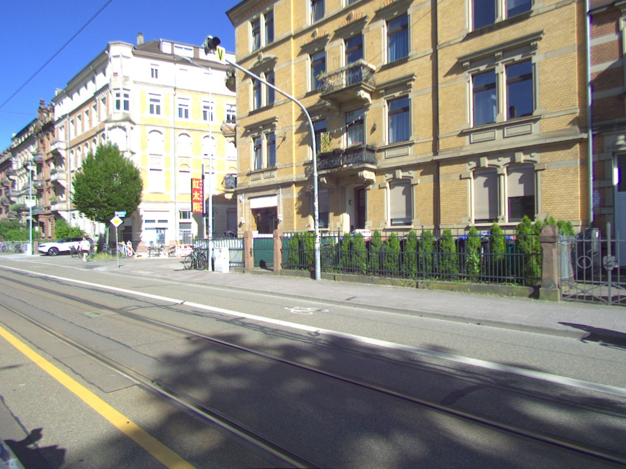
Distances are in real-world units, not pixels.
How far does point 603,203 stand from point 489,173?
11.8 ft

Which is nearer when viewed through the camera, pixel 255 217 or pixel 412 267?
pixel 412 267

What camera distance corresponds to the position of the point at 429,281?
34.5ft

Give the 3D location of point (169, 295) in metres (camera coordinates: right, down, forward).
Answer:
(-4.00, 1.66, 10.68)

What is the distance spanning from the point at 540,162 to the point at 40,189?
6151 centimetres

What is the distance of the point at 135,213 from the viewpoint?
1301 inches

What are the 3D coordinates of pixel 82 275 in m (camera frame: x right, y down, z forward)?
(-10.71, 1.87, 17.53)

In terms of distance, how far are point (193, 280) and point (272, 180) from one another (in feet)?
32.2

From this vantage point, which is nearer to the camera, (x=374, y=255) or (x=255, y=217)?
(x=374, y=255)

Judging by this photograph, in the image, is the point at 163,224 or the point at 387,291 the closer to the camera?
the point at 387,291

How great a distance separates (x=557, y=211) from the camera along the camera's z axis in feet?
44.9

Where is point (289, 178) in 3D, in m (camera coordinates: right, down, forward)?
(-1.31, -3.02, 21.72)

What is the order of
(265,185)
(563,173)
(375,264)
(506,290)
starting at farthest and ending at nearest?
(265,185), (563,173), (375,264), (506,290)

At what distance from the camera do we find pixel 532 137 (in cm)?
1412

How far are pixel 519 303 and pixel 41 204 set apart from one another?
64.7 metres

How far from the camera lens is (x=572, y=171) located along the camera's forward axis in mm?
13405

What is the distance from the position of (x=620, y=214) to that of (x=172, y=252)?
3230 cm

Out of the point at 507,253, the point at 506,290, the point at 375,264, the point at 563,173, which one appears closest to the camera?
the point at 506,290

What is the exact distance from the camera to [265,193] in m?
23.1

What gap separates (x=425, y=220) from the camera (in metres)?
16.8

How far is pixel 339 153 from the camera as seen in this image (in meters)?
18.4

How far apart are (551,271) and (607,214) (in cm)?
631

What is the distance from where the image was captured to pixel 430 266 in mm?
10829
